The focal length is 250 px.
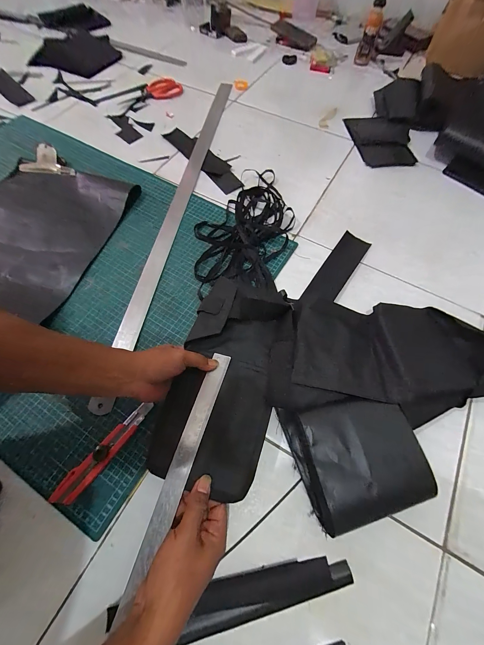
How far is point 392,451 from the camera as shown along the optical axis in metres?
0.337

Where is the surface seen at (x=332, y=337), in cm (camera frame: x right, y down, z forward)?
(15.5, 2.6, 43.1)

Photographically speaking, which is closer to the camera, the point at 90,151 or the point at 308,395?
the point at 308,395

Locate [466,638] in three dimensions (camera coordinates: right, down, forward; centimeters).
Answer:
(26.5, 37.4, 29.7)

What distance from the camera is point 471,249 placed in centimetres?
54.7

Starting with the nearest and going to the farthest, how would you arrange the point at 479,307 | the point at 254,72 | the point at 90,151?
the point at 479,307
the point at 90,151
the point at 254,72

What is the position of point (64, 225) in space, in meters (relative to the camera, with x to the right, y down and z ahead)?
(-0.396, -0.217, 0.560)

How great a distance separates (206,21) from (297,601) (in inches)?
64.33

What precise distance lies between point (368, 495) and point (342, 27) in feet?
5.655

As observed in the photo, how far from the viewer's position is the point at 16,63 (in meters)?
0.892

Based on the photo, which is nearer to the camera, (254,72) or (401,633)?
(401,633)

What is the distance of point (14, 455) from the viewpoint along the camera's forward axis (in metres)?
0.373

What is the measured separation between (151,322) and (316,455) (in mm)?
344

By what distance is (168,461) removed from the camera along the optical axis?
0.332 m

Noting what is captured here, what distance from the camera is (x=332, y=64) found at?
2.896ft

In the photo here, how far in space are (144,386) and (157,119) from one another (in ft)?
2.547

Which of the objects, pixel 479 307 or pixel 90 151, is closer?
pixel 479 307

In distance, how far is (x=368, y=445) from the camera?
1.119 ft

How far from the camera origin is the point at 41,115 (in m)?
0.728

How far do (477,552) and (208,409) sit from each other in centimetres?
40.5

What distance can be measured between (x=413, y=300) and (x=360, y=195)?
0.299 m

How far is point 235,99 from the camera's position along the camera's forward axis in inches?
30.89

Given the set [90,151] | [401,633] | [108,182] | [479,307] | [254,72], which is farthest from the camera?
[254,72]
